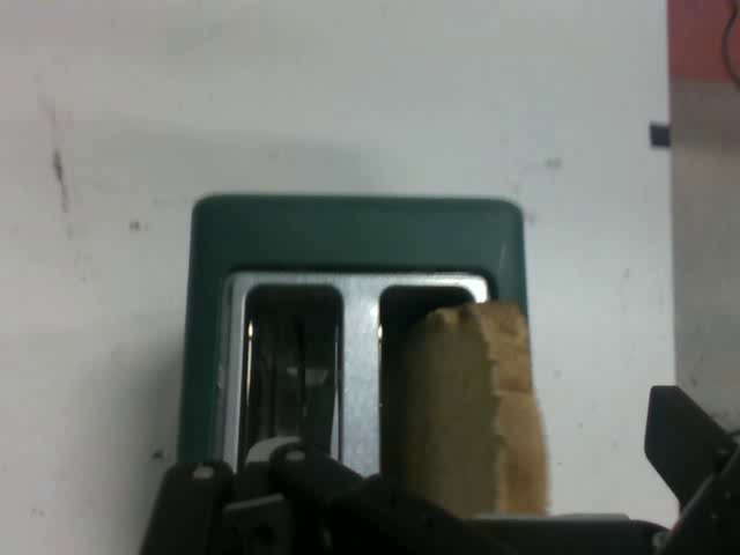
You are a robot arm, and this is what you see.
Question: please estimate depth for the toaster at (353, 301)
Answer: 25.4 cm

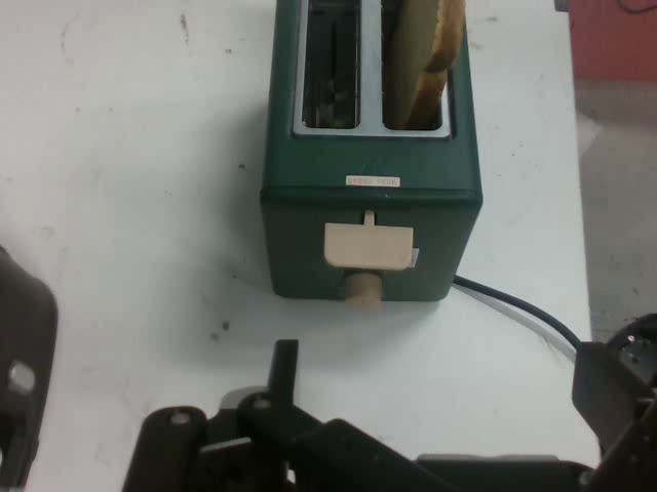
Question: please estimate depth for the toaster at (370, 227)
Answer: 36.0 cm

